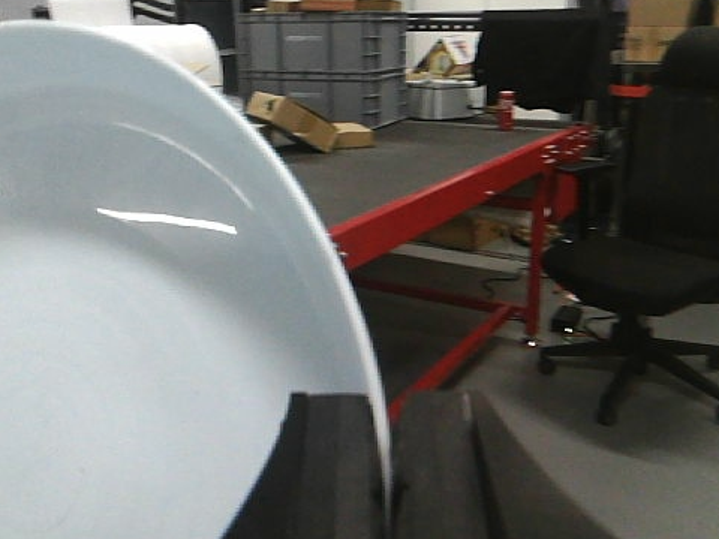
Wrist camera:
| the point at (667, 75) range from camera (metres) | 2.38 |
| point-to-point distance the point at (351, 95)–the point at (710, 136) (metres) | 1.26 |
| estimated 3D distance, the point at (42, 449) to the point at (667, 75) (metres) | 2.55 |
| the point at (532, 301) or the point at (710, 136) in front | point at (710, 136) |
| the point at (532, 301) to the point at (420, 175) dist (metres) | 0.89 |
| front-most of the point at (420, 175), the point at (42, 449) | point at (42, 449) |
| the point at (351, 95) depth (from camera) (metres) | 2.78 |
